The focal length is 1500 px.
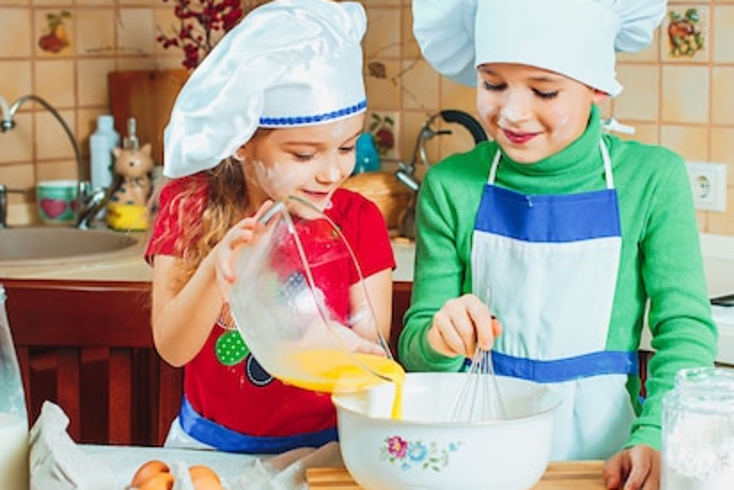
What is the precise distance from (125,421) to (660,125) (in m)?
1.14

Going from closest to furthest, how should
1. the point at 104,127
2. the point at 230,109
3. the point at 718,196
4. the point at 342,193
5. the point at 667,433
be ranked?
the point at 667,433 → the point at 230,109 → the point at 342,193 → the point at 718,196 → the point at 104,127

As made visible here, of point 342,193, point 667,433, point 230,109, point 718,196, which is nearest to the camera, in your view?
point 667,433

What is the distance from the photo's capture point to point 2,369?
128 centimetres

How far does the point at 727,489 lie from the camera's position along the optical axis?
1233 millimetres

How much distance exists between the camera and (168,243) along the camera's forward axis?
173 centimetres

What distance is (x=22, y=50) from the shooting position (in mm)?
3043

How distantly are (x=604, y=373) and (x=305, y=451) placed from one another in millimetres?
346

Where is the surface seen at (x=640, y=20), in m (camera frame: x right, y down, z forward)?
(0.30, -0.25, 1.66)

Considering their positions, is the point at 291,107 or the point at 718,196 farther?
the point at 718,196

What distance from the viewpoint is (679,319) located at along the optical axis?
1574 mm

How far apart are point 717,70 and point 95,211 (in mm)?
1259

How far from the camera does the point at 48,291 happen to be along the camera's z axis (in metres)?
2.01

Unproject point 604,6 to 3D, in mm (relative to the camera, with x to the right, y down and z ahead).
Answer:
(256, -257, 1613)

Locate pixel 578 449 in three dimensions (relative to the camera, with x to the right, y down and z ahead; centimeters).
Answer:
(24, 23, 167)

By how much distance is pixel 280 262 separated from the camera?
1.39m

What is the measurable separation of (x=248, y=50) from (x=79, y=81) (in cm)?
167

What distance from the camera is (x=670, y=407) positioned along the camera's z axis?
124 centimetres

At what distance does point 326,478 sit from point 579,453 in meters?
0.36

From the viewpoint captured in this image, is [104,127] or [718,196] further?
[104,127]

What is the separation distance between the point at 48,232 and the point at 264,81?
5.06 ft

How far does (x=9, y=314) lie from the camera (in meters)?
1.99

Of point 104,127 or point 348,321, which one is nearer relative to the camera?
point 348,321
